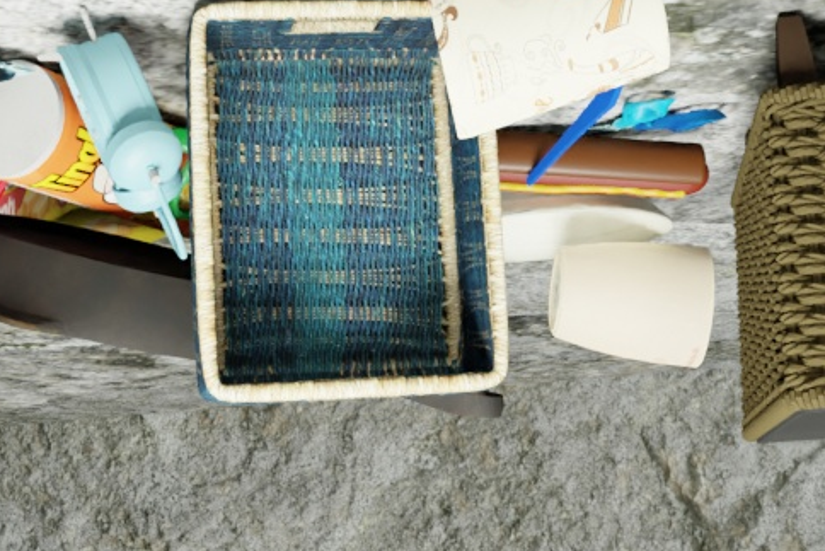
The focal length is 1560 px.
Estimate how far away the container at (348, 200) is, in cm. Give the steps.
Edge pixels: (348, 0), (348, 398)
True span ≈ 19.3 cm
Span in pixels = 398 - 0 = 398 px
Distance from the camera = focal length × true span / span in pixels = 1560 × 19.3 / 398 = 75.6 cm
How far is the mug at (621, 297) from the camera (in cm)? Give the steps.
Edge pixels: (549, 304), (714, 304)
True span ≈ 11.7 cm
Span in pixels = 714 - 549 = 165 px
Distance from the camera = focal length × true span / span in pixels = 1560 × 11.7 / 165 = 110.6 cm
